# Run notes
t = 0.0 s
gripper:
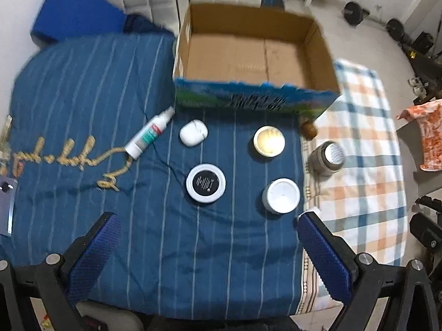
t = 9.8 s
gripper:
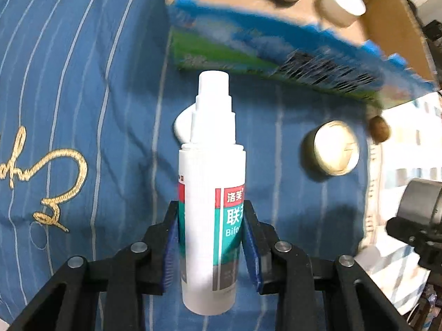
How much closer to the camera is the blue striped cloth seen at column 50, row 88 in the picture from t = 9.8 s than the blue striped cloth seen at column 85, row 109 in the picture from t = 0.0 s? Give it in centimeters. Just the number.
22.8
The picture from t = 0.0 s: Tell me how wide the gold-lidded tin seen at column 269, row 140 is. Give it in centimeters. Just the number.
6.6
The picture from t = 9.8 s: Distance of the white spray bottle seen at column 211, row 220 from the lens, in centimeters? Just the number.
9.3
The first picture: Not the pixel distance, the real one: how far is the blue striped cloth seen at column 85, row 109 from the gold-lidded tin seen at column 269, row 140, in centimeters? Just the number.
42.4
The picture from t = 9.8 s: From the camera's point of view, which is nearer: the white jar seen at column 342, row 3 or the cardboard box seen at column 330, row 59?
cardboard box
